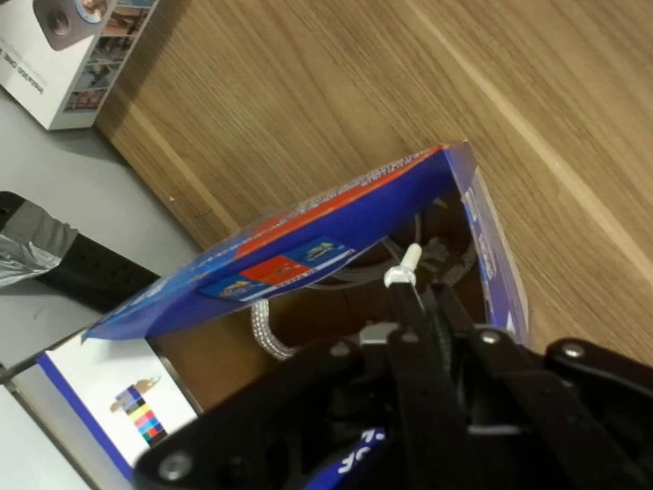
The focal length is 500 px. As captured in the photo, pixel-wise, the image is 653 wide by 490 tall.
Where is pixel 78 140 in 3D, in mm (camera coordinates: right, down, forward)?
(-274, -116, 554)

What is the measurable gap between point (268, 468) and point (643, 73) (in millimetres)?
403

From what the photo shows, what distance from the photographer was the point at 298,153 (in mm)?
480

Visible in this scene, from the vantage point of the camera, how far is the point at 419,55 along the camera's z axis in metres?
0.418

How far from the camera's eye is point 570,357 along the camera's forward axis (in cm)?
11.7

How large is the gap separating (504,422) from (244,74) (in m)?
0.441

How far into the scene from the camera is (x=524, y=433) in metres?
0.092

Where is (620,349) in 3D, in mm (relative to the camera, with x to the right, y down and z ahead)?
(251, 89, 424)

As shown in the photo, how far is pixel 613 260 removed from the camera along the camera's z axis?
16.04 inches

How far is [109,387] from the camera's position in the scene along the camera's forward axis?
0.340m

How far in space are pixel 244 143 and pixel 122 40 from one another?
0.512 feet

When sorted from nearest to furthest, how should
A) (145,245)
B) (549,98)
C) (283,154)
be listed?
(549,98) → (283,154) → (145,245)

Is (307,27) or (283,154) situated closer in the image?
(307,27)

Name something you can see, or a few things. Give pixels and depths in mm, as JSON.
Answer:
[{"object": "wood-grain table", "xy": [573, 109], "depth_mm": 389}, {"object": "white carton", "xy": [62, 62], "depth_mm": 480}, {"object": "blue box", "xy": [369, 214], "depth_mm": 254}]

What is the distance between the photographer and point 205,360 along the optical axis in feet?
1.306

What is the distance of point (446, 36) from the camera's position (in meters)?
0.407

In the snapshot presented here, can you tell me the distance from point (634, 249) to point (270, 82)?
1.137ft

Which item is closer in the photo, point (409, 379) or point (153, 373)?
point (409, 379)
